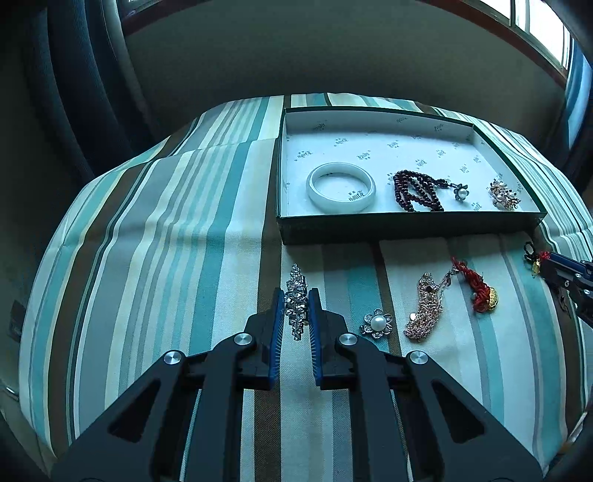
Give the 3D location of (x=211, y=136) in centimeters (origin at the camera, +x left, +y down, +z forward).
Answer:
(15.0, -18.6, 35.5)

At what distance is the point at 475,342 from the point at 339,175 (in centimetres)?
20.9

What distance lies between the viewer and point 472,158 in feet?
0.855

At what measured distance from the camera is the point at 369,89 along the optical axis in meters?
0.619

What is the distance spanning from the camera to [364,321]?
146 mm

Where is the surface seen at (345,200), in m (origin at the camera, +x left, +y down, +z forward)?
(-0.048, -0.039, 0.214)

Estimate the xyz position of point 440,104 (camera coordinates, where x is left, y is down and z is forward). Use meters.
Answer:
(-0.549, -0.518, 0.620)

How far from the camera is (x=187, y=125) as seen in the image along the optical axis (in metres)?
0.436

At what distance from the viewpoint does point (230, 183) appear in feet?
0.798

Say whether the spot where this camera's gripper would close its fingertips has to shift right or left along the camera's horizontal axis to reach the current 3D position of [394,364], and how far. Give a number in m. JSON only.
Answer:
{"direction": "right", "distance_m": 0.034}

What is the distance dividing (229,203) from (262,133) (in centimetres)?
18.1

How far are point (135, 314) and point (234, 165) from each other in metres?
0.201

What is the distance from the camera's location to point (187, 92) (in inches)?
23.56

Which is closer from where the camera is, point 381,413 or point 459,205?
point 381,413

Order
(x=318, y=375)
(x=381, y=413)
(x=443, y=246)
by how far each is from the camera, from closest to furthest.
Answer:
(x=381, y=413) < (x=318, y=375) < (x=443, y=246)

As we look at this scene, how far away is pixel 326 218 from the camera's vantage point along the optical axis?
0.521ft

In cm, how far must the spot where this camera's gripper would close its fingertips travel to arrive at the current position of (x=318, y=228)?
6.1

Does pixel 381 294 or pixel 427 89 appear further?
pixel 427 89

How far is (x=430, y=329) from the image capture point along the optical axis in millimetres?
134

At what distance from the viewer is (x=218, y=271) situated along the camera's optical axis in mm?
179

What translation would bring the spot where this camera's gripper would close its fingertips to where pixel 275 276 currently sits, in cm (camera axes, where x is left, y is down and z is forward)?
(1.6, -0.7, 4.3)

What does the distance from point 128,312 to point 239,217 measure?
0.141 meters

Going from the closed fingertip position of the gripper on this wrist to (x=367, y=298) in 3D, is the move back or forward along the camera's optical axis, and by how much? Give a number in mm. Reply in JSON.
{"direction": "forward", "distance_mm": 27}

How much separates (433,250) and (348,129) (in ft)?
0.713

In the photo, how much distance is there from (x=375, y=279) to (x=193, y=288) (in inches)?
5.69

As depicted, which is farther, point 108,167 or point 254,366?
point 108,167

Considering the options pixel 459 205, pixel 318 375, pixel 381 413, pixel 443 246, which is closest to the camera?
pixel 381 413
